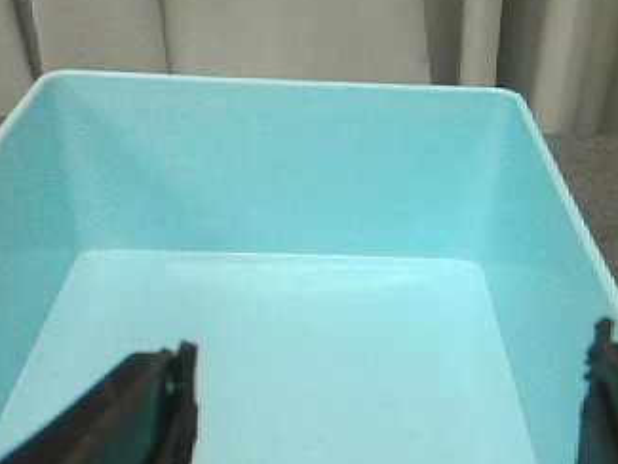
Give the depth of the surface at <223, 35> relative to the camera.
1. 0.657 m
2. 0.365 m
1. 0.657 m
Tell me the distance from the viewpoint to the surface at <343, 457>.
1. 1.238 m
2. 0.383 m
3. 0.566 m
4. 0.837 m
2. 0.383 m
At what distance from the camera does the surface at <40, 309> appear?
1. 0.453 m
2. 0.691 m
1. 0.453 m
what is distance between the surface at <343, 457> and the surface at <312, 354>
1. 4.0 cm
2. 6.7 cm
2. 6.7 cm
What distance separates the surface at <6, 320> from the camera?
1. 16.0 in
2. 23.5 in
1. 16.0 in
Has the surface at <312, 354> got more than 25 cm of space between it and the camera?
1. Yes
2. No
1. Yes
